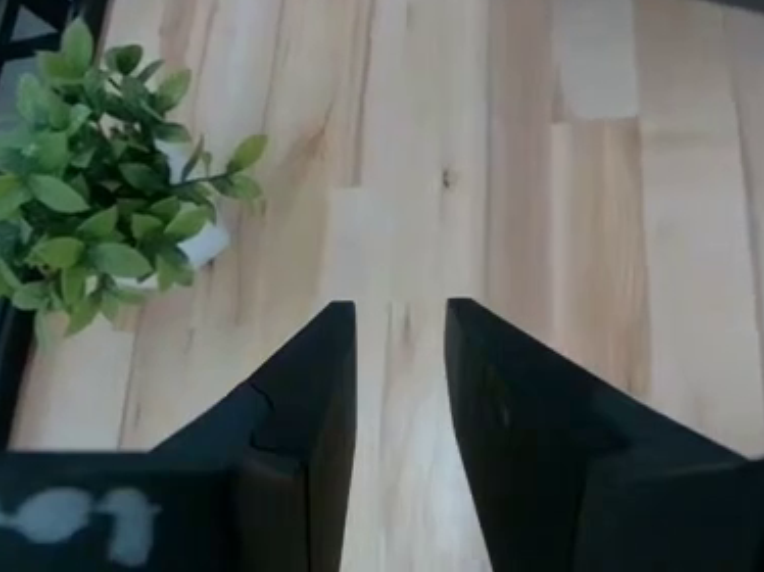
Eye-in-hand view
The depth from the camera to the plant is 28.5 centimeters.
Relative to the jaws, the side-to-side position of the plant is 12.3 centimeters to the left.
